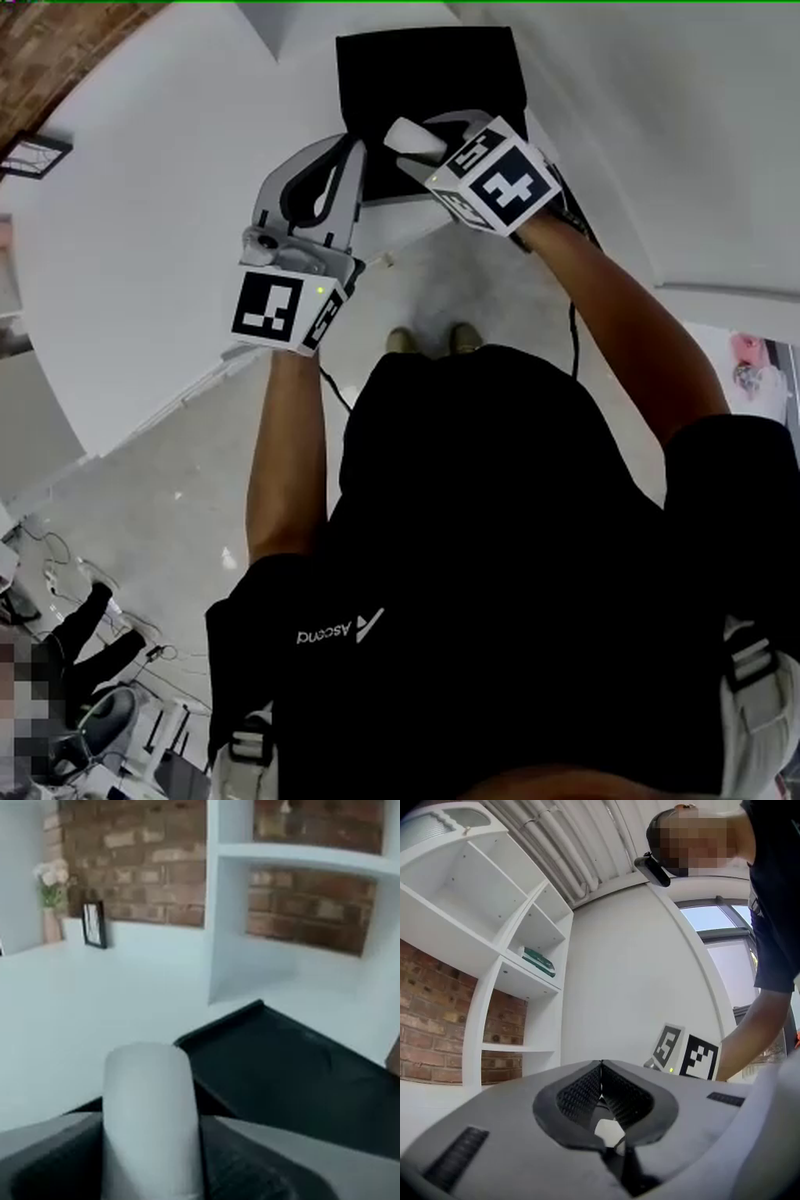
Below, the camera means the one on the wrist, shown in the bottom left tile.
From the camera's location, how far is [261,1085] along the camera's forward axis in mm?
195

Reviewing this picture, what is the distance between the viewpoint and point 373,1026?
0.389 metres

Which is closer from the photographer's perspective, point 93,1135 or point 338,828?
point 93,1135

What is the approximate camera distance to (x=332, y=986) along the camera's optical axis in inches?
20.61

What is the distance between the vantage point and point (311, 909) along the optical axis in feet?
1.833

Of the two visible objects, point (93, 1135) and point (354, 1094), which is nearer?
point (93, 1135)

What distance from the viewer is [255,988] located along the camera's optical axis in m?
0.500

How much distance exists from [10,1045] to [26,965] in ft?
1.316

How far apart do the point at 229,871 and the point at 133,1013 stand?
0.931 ft

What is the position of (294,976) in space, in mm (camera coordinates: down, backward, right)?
(-52, -555, 221)

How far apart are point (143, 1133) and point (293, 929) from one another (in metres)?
0.612

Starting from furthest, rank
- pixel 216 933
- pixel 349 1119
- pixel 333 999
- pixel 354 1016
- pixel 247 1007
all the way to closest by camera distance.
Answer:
pixel 333 999 > pixel 354 1016 > pixel 216 933 > pixel 247 1007 > pixel 349 1119

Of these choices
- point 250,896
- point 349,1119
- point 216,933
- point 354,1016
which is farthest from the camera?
point 250,896

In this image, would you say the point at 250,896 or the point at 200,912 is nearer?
the point at 250,896

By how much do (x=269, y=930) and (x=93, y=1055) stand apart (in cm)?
52.2

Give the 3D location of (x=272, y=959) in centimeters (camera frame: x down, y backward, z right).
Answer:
(-9.4, -56.4, 17.1)

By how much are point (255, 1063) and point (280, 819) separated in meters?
0.562

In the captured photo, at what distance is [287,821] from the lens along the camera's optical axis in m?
0.482

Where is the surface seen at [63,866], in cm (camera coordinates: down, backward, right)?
(-45.3, -66.1, -44.3)

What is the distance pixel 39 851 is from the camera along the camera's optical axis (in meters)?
0.643

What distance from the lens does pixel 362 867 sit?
23.9 cm

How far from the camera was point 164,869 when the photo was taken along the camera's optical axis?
65.0 cm

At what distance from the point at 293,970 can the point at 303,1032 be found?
1.082ft
